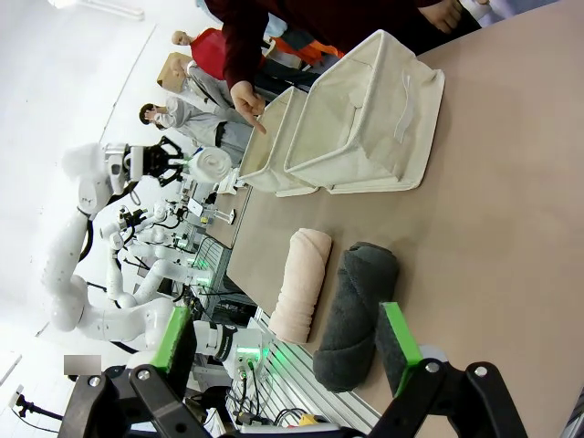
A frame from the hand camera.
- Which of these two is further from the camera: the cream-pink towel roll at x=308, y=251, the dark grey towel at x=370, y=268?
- The cream-pink towel roll.
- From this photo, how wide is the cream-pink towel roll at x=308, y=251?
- About 7.1 centimetres.
